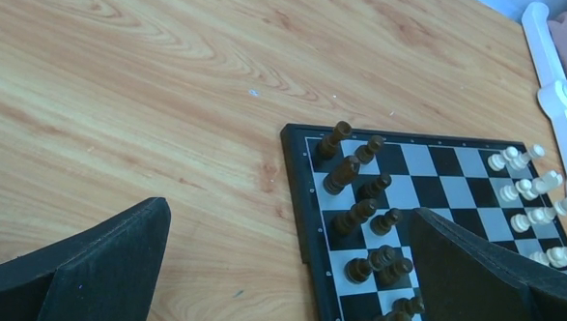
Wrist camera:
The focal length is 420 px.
Q1. What's the camera's distance to the spot at (506,59), in centimeters?
A1. 55.4 centimeters

Q2. What's the distance to the spot at (433,128) from the camera position, in centimeters?
A2. 43.1 centimeters

Q3. Depth of the spot at (106,276) from the viewer, in centimeters?
A3. 10.0 centimeters

Q4. What distance separates the spot at (249,203) from the camera, in centimeters?
A4. 31.3 centimeters

Q5. How far do you reckon the spot at (244,235) is from the spot at (249,203), in centimeters?
A5. 2.5 centimeters

